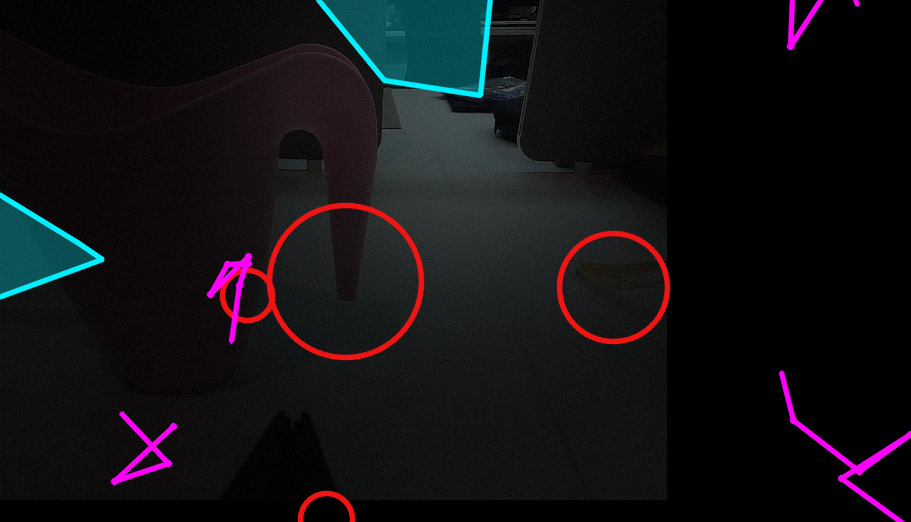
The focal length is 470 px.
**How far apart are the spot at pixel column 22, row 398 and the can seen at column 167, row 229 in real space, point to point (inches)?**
7.5

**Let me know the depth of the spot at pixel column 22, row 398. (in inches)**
12.6

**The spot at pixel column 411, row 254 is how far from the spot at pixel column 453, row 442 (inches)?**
9.2

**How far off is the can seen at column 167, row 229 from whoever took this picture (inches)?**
9.1

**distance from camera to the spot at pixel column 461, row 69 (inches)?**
101.2

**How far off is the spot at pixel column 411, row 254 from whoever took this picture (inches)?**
19.4

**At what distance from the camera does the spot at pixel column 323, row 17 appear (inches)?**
24.2

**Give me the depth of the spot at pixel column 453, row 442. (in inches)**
11.3

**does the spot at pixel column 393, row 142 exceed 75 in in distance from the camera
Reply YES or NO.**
NO

